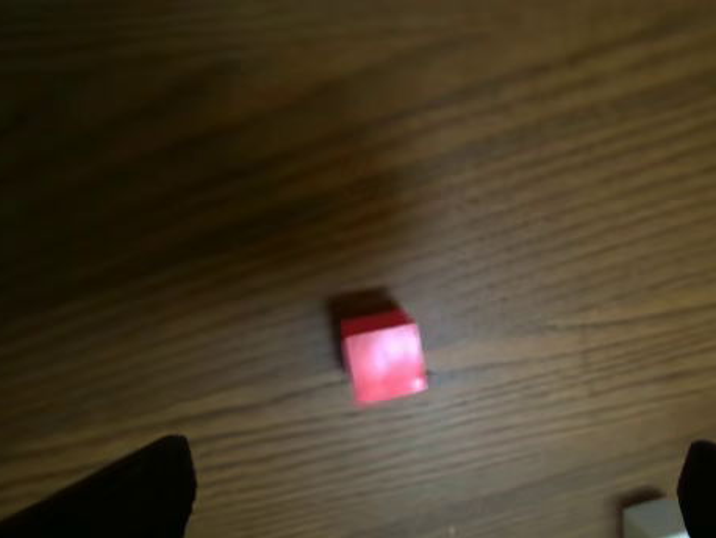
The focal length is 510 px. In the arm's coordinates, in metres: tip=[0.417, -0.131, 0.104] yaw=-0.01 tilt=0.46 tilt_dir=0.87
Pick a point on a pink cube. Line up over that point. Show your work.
Pink cube: pixel (382, 354)
Where the gripper would land: (371, 356)
Gap right in the image: about 0.004 m
Gap up in the image: about 0.000 m
Image right, in the arm's axes = (cos(yaw), sin(yaw)) = (cos(-0.01), sin(-0.01)) = (1.000, -0.010)
Image up, in the arm's axes = (-sin(yaw), cos(yaw)) = (0.010, 1.000)
Move = gap right * image right + gap up * image up = 0.004 * (1.000, -0.010) + 0.000 * (0.010, 1.000) = (0.004, 0.000) m
New position = tip + move = (0.417, -0.131) + (0.004, 0.000) = (0.421, -0.131) m
Length of the move = sqrt(0.004^2 + 0.000^2) = 0.004 m
Already lined up (within 0.02 m)? 0.004 < 0.02, so yes
